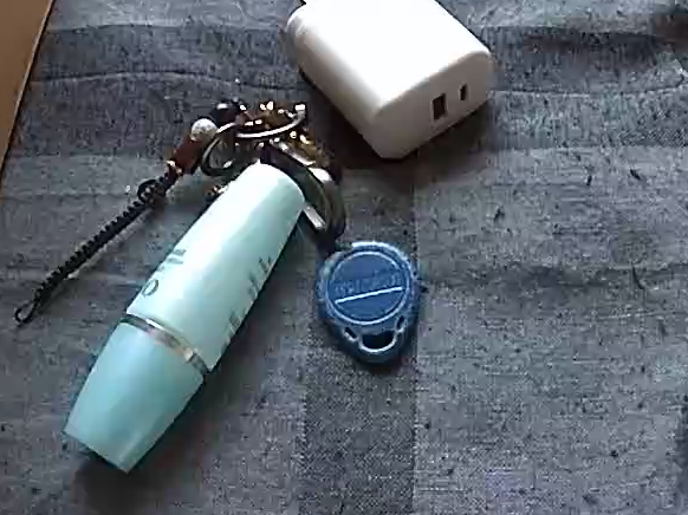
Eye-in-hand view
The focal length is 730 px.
Estimate the light-blue tube's real width, not how big it looks in the image. Measure in inches. A rough figure will do.
1 inch
What's the z-distance of the light-blue tube from the camera?
Options: 7 inches | 3 inches
7 inches
From the image, estimate how long the light-blue tube really is.
Options: 6 inches | 3 inches | 2 inches
3 inches
